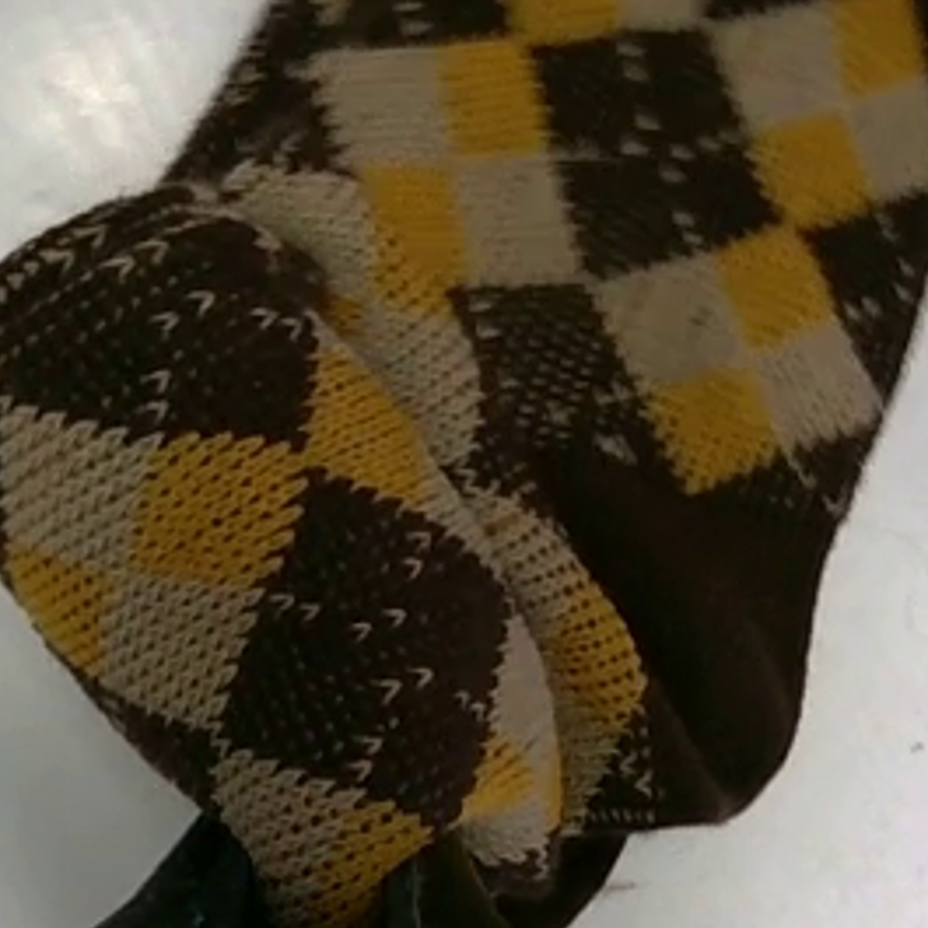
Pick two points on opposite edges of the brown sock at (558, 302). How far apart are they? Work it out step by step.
Actual size: about 9.0 cm
Edge pixels: (259, 24), (826, 551)
Size in pixels = sqrt((826 - 259)^2 + (551 - 24)^2) = 774 px
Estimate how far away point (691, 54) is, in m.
0.153
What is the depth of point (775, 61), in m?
0.156
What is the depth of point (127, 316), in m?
0.115
